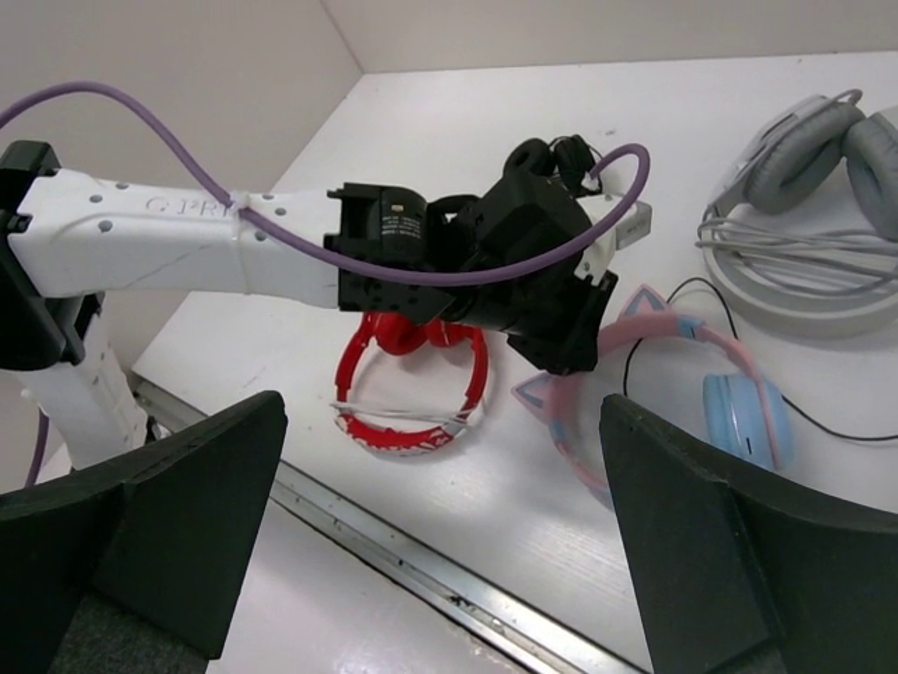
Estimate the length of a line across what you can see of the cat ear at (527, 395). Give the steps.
Real span ≈ 3.3 cm
Endpoints: (512, 393), (547, 398)
Span in pixels = √((547 − 512)² + (398 − 393)²) = 35 px
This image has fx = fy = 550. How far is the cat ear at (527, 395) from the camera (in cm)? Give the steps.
Depth = focal length × real span ÷ span in pixels = 550 × 3.3 ÷ 35 = 51.9 cm
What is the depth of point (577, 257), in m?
0.357
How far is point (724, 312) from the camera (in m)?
0.521
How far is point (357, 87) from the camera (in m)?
1.059
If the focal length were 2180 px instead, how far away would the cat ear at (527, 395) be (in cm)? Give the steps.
Depth = focal length × real span ÷ span in pixels = 2180 × 3.3 ÷ 35 = 205.5 cm
